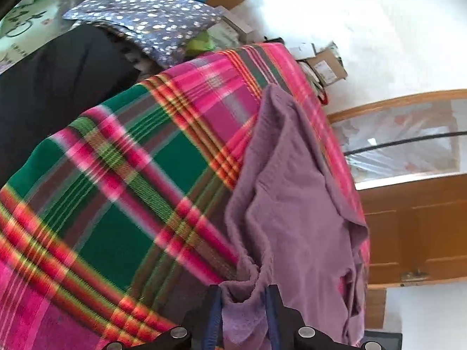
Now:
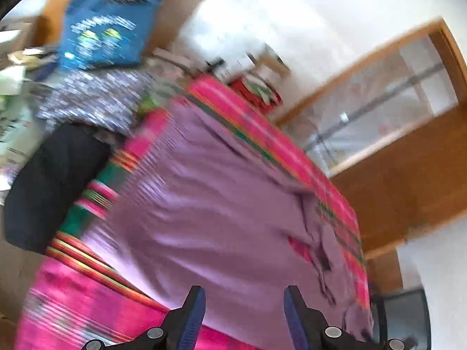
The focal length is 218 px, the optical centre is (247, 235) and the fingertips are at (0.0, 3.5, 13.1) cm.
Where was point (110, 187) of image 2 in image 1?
[118, 120]
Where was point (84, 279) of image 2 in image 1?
[24, 291]
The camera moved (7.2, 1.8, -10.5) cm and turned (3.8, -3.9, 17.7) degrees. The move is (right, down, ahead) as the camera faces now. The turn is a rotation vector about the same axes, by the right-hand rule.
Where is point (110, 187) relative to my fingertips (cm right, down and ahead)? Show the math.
Same point in image 1: (118, 120)
Lens distortion: too large to triangulate
Depth by eye ≈ 21.9 cm
Right of the camera ≈ -16.4 cm
Down from the camera ≈ -5.7 cm
Offset = (right, down, depth) - fingertips = (-16.4, -5.7, 21.9) - (0.0, 3.5, 13.1) = (-16.4, -9.2, 8.8) cm
Between the fingers? no
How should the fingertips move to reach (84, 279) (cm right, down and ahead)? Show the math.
Same point in image 1: (24, 291)
Lens distortion: too large to triangulate
Depth by eye ≈ 16.9 cm
Right of the camera ≈ -16.3 cm
Down from the camera ≈ 4.4 cm
Offset = (right, down, depth) - fingertips = (-16.3, 4.4, 16.9) - (0.0, 3.5, 13.1) = (-16.3, 0.9, 3.8) cm
Between the fingers? no
